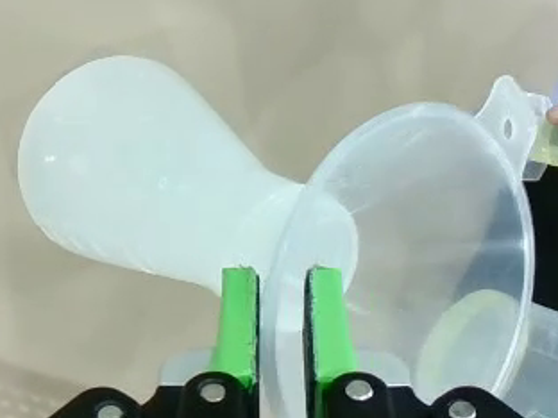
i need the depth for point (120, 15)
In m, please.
0.310 m or so.
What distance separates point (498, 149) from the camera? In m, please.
0.167 m.
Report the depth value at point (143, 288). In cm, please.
I'd say 36.3 cm.
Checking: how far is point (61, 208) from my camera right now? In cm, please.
The camera is 31.8 cm from point (61, 208).
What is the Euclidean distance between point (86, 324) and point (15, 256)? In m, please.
approx 0.060 m
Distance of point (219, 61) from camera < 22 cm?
No
